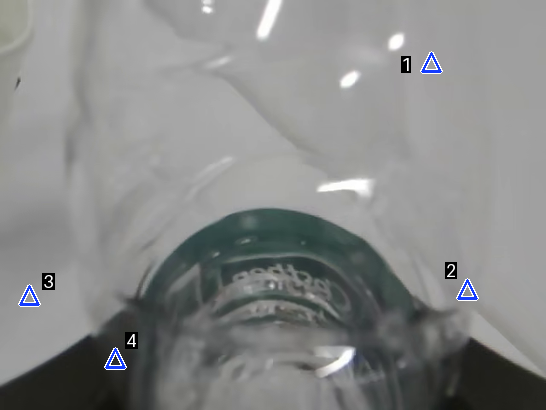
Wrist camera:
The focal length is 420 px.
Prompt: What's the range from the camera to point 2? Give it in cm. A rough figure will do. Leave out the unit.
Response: 51

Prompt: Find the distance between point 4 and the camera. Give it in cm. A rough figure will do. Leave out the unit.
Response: 7

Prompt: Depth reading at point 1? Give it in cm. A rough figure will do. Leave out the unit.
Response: 42

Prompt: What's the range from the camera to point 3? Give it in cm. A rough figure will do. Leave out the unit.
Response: 32

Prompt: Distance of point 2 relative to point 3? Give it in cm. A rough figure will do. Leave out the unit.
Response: 46

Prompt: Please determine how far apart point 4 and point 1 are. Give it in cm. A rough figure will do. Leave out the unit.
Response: 43

